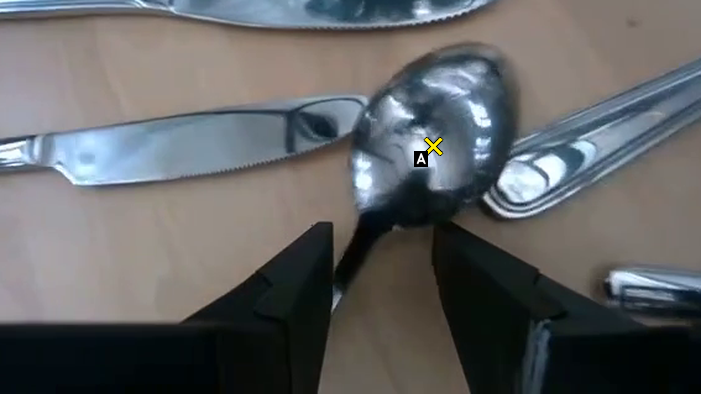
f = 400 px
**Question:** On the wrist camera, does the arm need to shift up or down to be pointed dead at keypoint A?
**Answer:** up

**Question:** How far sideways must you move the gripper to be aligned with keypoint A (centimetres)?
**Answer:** right by 1 cm

